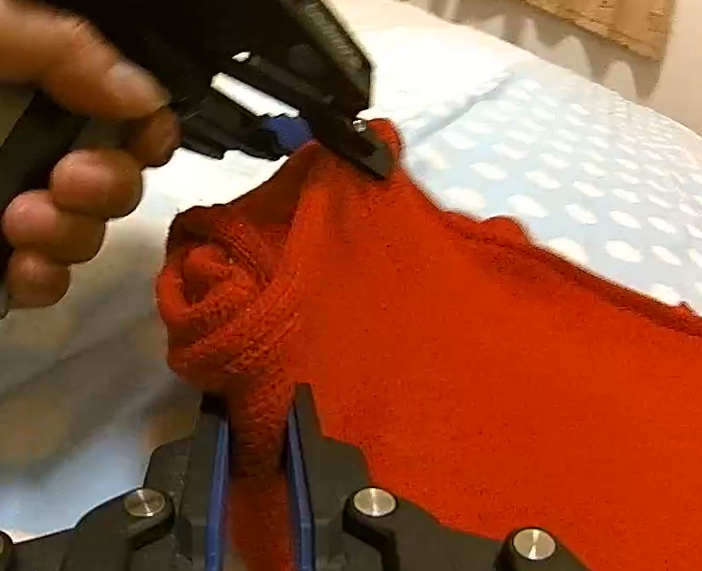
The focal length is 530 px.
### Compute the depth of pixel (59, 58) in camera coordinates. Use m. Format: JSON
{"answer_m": 0.104}

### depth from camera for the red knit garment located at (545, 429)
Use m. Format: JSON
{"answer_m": 0.205}

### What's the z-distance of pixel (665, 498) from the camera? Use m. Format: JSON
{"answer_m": 0.187}

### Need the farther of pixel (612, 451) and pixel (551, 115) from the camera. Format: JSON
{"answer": "pixel (551, 115)"}

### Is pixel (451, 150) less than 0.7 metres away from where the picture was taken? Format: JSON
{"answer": true}

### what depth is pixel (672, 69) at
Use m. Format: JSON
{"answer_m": 1.657}

